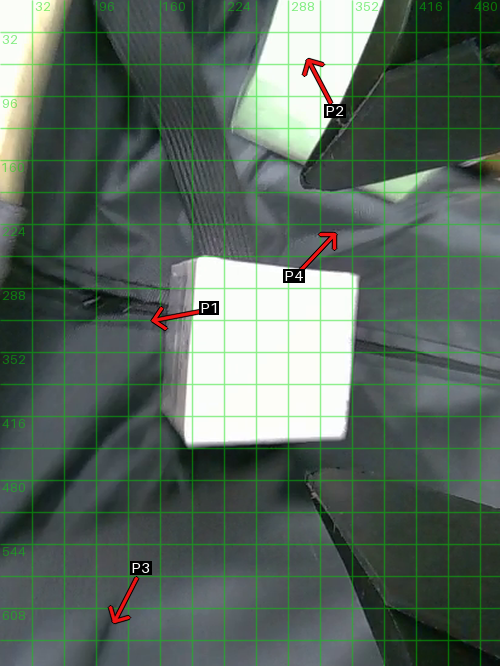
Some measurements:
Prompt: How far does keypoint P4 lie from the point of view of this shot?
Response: approximately 211 mm

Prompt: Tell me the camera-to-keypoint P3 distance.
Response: approximately 183 mm

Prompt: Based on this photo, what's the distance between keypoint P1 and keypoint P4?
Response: approximately 87 mm

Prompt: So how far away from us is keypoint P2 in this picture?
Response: approximately 184 mm

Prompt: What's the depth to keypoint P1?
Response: approximately 195 mm

